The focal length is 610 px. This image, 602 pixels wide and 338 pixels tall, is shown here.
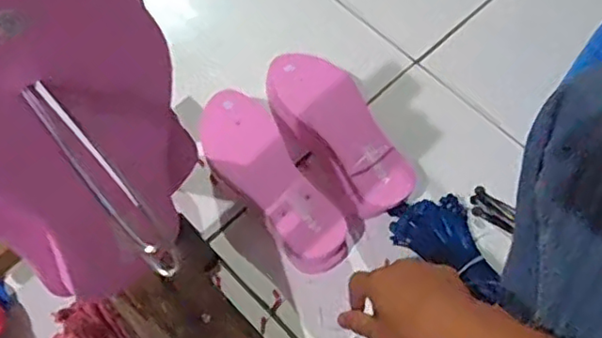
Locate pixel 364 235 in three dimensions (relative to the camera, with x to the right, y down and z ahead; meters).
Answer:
(0.079, 0.082, 0.756)

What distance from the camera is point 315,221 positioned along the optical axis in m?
0.706

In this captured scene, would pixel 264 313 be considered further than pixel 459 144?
No

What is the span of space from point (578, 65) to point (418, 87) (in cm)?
25.3

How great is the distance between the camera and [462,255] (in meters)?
0.719

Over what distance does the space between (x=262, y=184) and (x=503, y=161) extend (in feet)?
1.098

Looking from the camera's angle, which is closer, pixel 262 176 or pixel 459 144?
pixel 262 176

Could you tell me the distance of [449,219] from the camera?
72.7 centimetres

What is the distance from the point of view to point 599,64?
25.28 inches

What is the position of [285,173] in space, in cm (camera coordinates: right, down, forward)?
(-1.8, 0.5, 72.1)

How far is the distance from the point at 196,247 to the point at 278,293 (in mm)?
114

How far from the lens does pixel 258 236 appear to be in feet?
2.457

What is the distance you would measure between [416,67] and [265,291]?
0.383 metres

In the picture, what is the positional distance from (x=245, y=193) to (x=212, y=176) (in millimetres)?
70

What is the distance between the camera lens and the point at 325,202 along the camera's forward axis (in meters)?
0.717

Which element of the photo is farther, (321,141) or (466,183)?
(466,183)

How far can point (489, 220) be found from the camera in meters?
0.760

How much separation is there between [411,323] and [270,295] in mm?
282

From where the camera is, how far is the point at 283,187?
0.710 m

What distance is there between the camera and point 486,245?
75.6 cm

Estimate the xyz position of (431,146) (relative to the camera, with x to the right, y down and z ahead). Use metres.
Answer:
(0.184, -0.031, 0.865)
